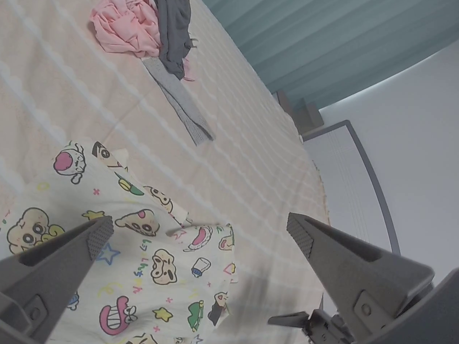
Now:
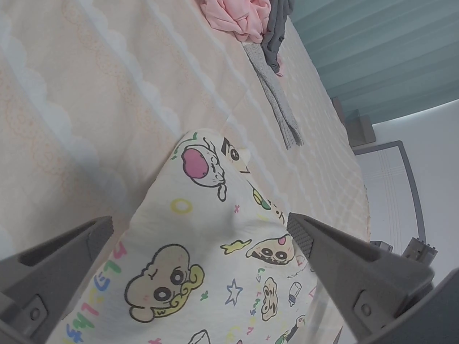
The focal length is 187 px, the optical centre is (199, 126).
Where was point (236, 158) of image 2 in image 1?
[106, 156]
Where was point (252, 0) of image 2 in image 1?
[141, 21]
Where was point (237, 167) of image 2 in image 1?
[106, 162]
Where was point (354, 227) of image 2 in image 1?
[305, 208]
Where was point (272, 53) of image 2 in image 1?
[172, 62]
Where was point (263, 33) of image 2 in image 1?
[159, 47]
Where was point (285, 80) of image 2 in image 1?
[198, 83]
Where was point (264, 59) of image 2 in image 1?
[164, 69]
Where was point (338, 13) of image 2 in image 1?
[268, 11]
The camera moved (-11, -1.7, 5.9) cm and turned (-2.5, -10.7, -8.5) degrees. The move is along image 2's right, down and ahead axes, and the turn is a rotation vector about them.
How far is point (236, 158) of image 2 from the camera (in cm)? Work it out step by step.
Match in image 1: (106, 156)
Lens distortion: too large to triangulate
Depth: about 17.9 cm
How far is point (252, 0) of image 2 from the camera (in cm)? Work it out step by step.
Match in image 1: (141, 21)
Lens distortion: too large to triangulate
Depth: about 28.1 cm
